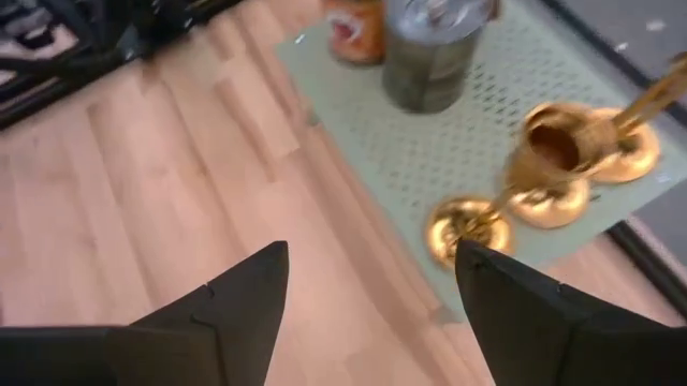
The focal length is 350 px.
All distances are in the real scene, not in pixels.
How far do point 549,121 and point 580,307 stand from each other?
0.202 m

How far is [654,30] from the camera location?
53.50 inches

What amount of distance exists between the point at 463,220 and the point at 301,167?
10.38 inches

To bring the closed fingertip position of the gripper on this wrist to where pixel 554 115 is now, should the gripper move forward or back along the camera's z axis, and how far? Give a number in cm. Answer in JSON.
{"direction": "forward", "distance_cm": 12.1}

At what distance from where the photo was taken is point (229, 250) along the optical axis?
18.08 inches

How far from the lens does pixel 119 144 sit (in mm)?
536

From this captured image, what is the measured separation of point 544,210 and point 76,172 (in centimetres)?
62.1

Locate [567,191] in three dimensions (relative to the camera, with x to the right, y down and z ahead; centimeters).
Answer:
(17.6, -0.4, 26.8)

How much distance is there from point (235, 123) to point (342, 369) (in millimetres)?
367

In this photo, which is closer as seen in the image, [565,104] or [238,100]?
[565,104]

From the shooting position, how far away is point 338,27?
303mm

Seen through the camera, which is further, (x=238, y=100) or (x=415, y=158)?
(x=238, y=100)

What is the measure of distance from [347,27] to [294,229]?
0.256m

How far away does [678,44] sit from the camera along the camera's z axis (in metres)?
1.324

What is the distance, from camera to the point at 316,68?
1.162 ft

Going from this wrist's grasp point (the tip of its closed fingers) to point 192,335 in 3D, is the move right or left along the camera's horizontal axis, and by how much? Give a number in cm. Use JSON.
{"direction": "left", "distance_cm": 3.2}

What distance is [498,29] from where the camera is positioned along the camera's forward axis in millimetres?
338

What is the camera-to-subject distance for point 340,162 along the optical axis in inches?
18.97

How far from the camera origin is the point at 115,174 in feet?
1.700

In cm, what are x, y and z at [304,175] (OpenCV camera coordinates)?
(-5.0, -2.8, 48.1)

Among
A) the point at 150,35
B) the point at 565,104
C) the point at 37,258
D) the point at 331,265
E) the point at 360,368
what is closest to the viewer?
the point at 565,104

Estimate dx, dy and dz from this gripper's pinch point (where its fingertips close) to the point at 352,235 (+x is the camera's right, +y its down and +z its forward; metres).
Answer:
(0.004, 0.032, 0.339)

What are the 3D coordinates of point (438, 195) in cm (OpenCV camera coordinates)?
(8.3, 0.0, 29.7)

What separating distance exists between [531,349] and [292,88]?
0.510 metres

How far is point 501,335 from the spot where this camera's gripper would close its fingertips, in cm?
4.1

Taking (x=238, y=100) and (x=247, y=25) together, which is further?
(x=247, y=25)

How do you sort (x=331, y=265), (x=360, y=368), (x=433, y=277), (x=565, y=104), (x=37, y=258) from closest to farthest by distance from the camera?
(x=433, y=277)
(x=565, y=104)
(x=360, y=368)
(x=331, y=265)
(x=37, y=258)
